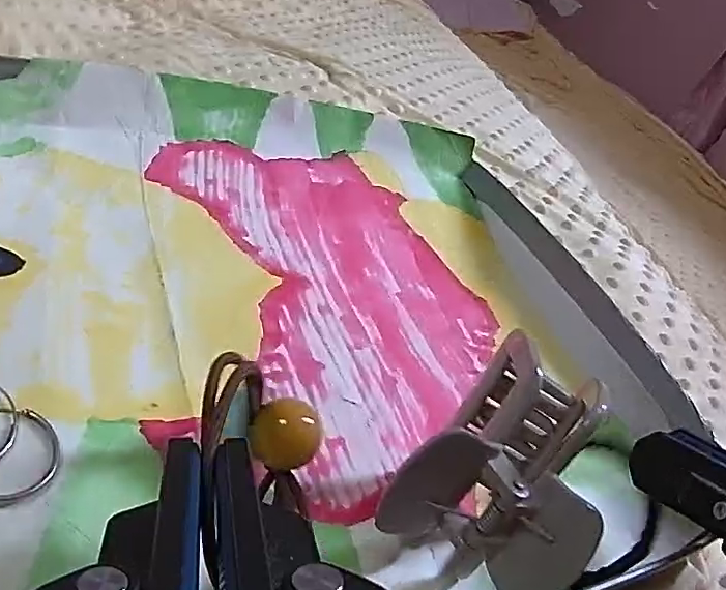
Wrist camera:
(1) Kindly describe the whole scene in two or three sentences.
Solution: A surface painted in pink, yellow, green and white, with a grey raised edge, rests on a pale, dotted fabric cover. Several small items lie on it, including a hair clip, a beaded elastic band and metal rings, and dark gripper jaws extend into view from the bottom. A purplish wall is visible in the upper right corner.
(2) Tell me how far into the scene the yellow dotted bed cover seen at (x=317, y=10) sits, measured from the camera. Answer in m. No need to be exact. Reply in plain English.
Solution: The camera is separated from the yellow dotted bed cover seen at (x=317, y=10) by 0.66 m.
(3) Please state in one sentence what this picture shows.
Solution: The picture shows a claw-style hair clip, a hair tie with a round bead and some metal rings lying on a colourfully painted surface, with the dark jaws of a gripper in the foreground.
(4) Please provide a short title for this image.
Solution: Hair Accessories on a Painted Surface
